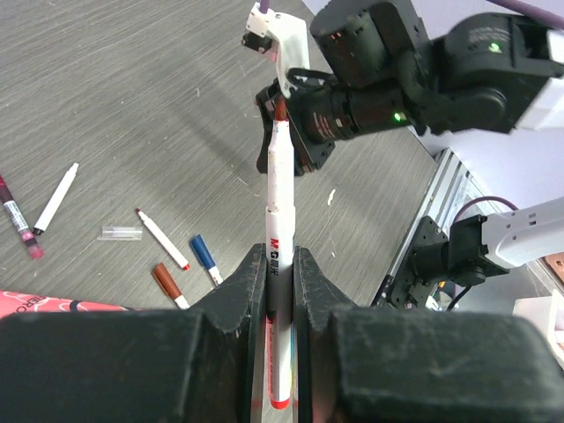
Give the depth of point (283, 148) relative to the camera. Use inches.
around 4.2 in
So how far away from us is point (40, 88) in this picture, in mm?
around 371 mm
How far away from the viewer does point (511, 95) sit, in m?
around 0.246 m
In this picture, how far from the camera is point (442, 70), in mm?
around 262 mm
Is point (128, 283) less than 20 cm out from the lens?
no
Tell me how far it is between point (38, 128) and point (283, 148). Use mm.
around 366 mm
